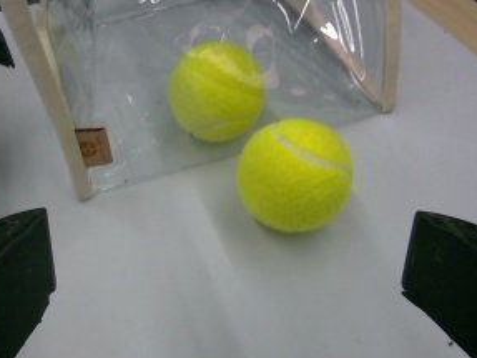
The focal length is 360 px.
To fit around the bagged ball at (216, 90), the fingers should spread 6.3 centimetres.
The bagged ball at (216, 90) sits 22.2 centimetres from the camera.
